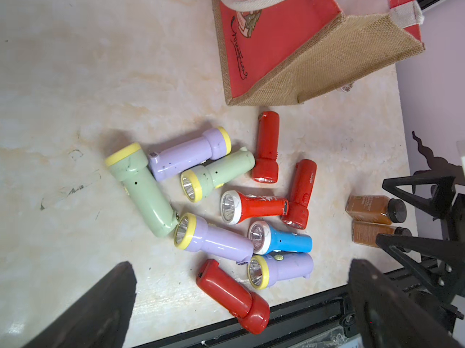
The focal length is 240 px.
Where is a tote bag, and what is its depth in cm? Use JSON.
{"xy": [284, 31], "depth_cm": 30.4}
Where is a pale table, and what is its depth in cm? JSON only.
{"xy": [3, 83], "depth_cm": 28.3}
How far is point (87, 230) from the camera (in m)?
0.302
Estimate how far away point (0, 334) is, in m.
0.251
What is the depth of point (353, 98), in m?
0.632
